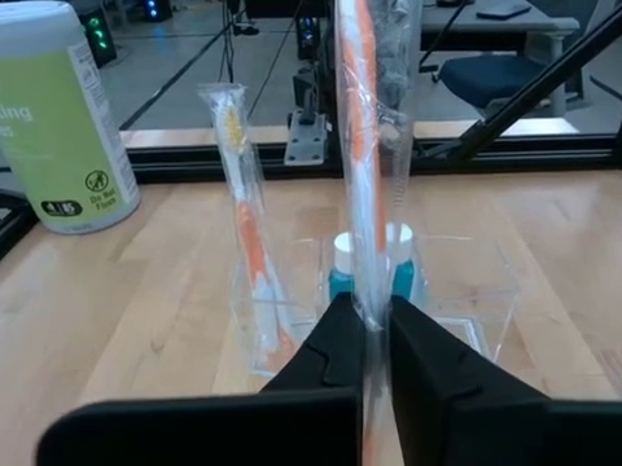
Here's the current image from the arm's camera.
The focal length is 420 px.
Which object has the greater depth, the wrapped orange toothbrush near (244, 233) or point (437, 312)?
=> Point (437, 312).
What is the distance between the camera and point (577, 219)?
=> Approximately 435 millimeters.
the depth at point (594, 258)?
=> Approximately 383 millimeters.
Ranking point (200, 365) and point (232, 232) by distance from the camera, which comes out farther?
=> Point (232, 232).
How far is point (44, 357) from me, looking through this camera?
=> Approximately 336 millimeters.
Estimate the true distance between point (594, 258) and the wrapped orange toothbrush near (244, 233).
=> Approximately 330 millimeters.
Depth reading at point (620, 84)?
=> Approximately 2771 millimeters.
